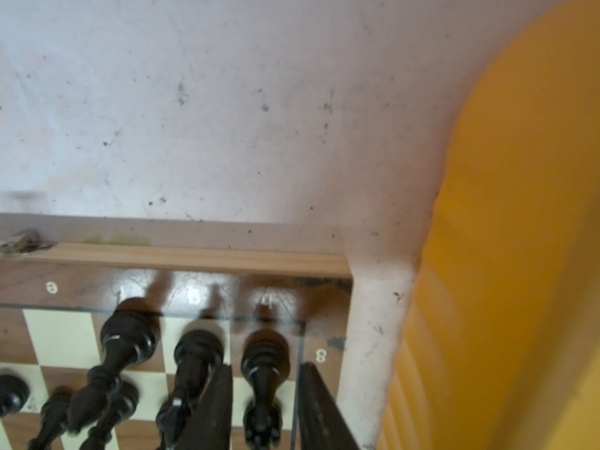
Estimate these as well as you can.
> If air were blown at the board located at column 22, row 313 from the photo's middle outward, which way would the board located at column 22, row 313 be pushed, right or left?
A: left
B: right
A
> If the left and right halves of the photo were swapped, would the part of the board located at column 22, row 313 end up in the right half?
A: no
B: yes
B
